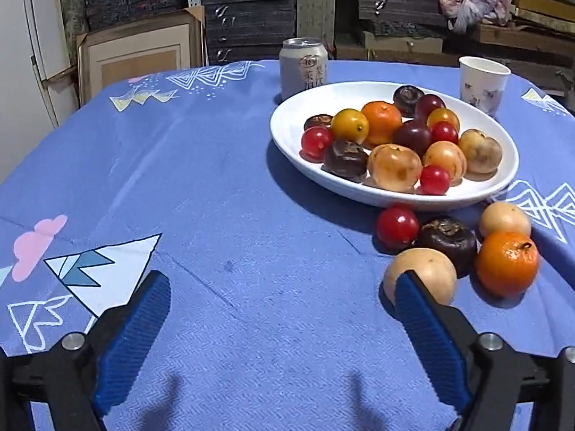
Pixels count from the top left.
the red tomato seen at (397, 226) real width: 3.1 cm
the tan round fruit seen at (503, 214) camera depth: 20.1 cm
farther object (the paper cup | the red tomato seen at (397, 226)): the paper cup
